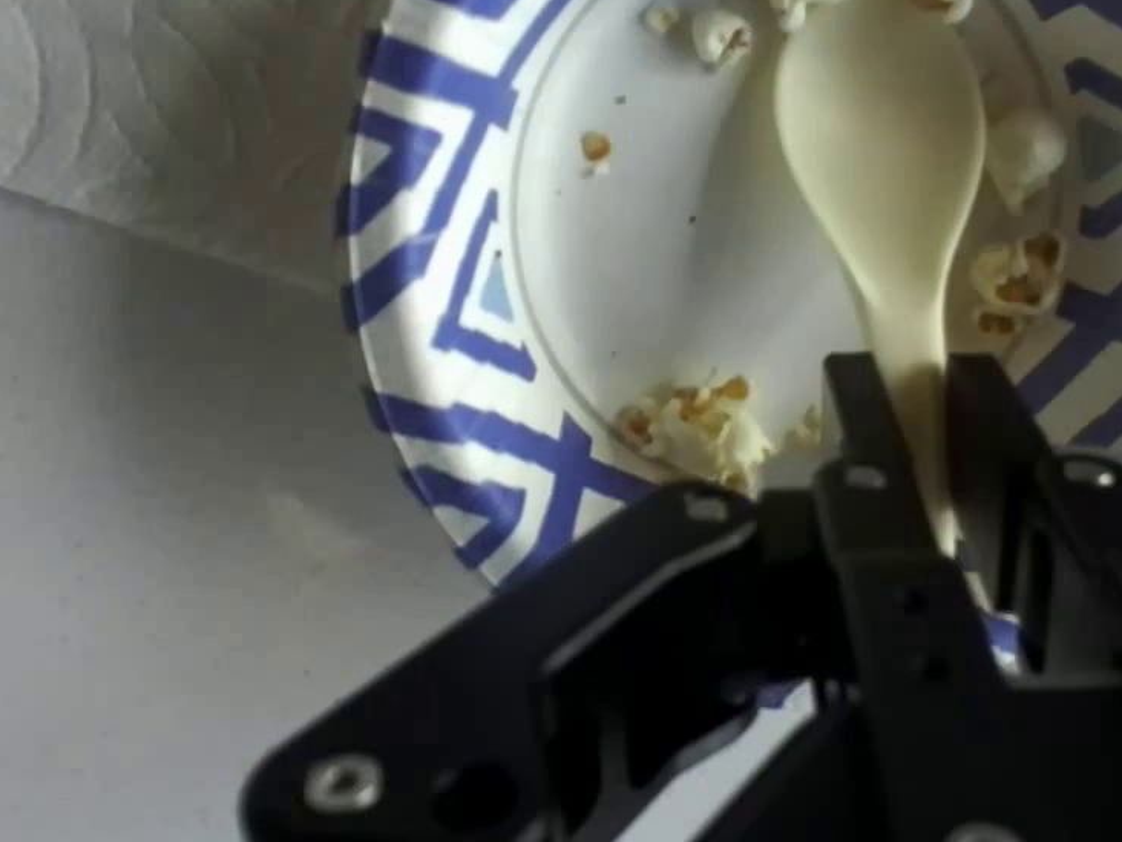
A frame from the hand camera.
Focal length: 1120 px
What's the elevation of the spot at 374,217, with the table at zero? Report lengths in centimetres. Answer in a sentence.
Relative to the table, the height of the spot at 374,217 is 4.3 centimeters.
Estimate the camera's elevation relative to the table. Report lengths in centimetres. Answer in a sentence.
The camera is 18.5 centimeters above the table.
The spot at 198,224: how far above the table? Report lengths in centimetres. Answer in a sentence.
The spot at 198,224 is 0.0 centimeters above the table.
